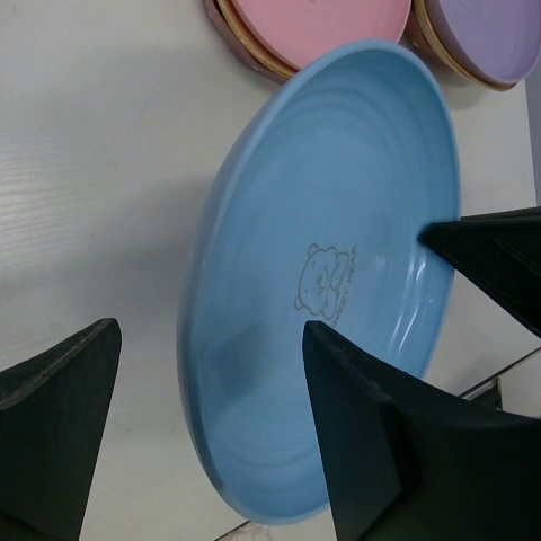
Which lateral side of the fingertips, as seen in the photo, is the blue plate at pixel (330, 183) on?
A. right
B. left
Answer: A
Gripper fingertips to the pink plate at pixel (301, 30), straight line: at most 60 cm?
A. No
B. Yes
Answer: B
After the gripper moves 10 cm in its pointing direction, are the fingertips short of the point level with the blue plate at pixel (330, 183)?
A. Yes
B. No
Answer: B
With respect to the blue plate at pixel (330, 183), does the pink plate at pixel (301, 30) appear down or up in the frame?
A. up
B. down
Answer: A
